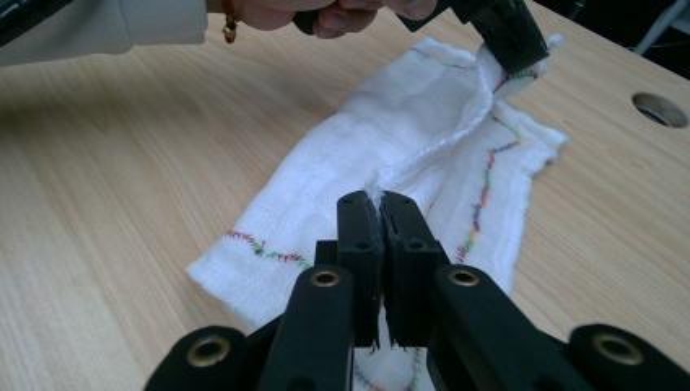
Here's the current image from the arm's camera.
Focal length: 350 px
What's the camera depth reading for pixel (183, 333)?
16.0 centimetres.
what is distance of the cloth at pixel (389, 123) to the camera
24.1 centimetres.
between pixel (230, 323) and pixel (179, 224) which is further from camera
Pixel (179, 224).
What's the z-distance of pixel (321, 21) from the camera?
19.5 centimetres.
